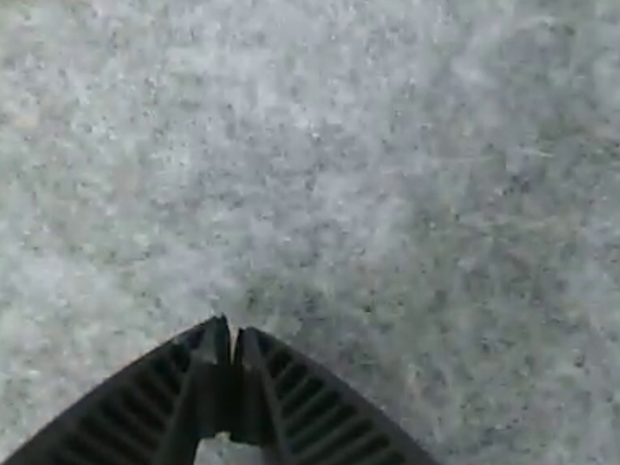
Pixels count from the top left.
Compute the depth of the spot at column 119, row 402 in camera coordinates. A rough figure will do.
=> Around 10 centimetres.
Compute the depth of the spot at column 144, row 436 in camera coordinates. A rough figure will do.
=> Around 10 centimetres.
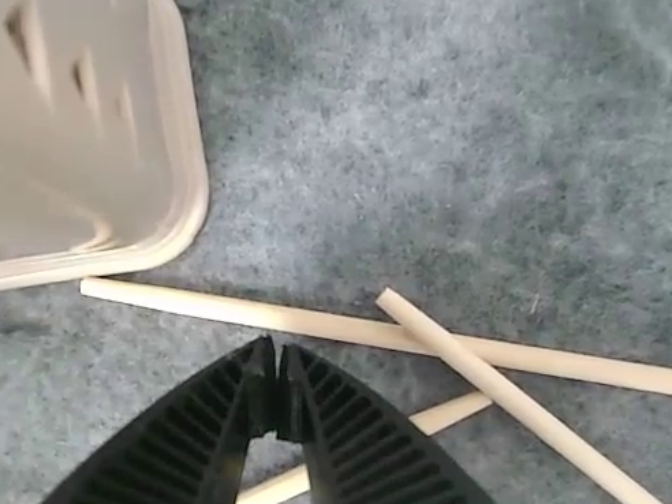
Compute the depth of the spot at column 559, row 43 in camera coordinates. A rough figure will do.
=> Around 15 centimetres.
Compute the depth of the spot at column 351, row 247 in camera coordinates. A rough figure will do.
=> Around 15 centimetres.
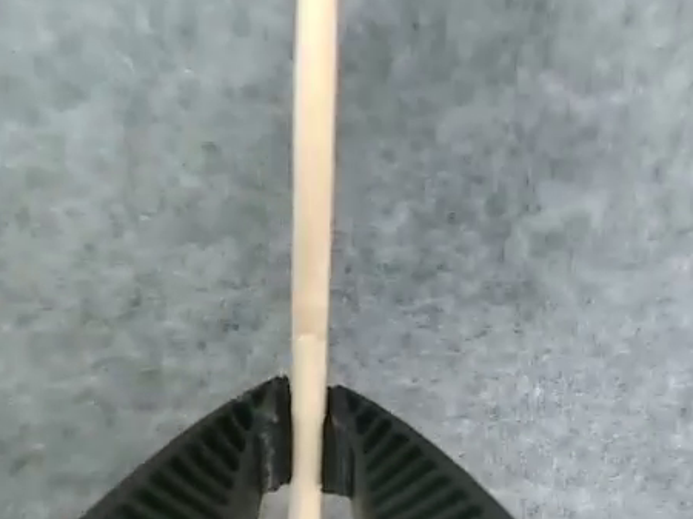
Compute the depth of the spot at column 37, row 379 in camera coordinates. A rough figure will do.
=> Around 15 centimetres.
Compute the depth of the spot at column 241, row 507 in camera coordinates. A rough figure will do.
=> Around 10 centimetres.
